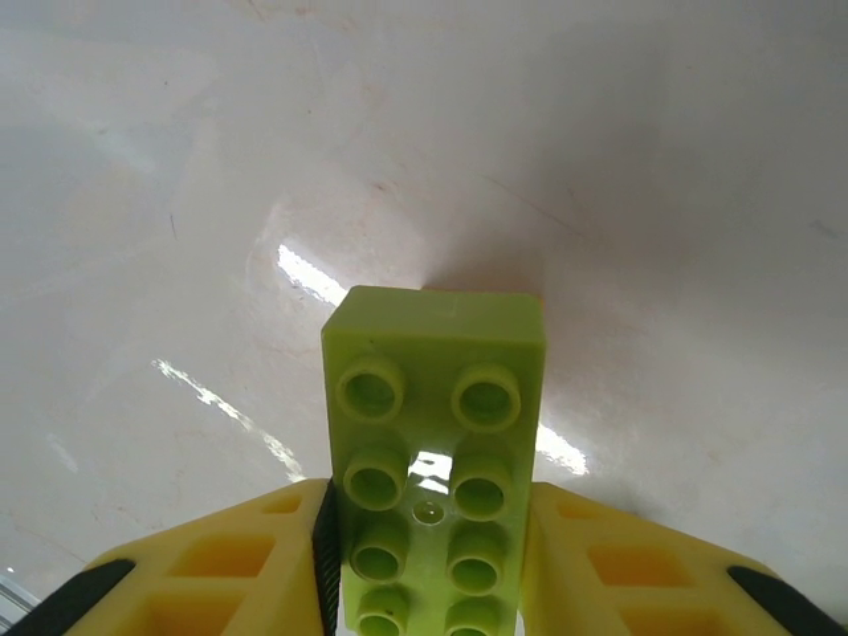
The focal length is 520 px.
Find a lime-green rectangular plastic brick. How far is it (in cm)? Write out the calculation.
Location: (433, 371)
Endpoints: (333, 461), (531, 461)
Size in the image = 531 - 333 = 198 px
True size ≈ 3.0 cm
Depth = focal length × true size / size in the image = 520 × 3.0 / 198 = 7.9 cm
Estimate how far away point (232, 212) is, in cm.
14.2
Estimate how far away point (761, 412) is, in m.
0.123
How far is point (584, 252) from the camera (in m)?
0.121
